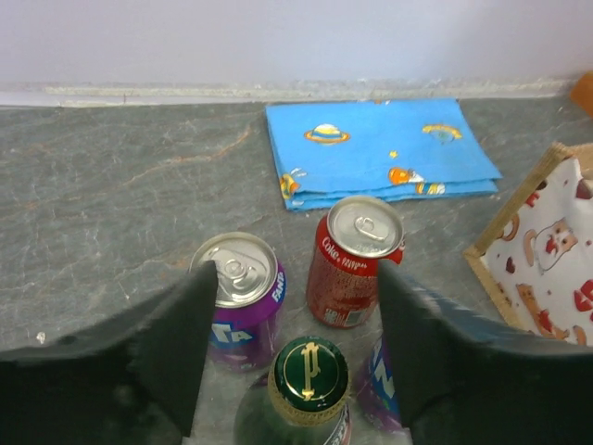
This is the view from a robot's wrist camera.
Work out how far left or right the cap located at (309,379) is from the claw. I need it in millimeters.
5 millimetres right.

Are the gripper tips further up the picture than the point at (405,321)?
Yes.

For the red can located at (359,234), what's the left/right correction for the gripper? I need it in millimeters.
42 millimetres right.

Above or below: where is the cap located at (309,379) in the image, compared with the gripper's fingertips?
Below.

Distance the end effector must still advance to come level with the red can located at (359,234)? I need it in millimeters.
71 millimetres.

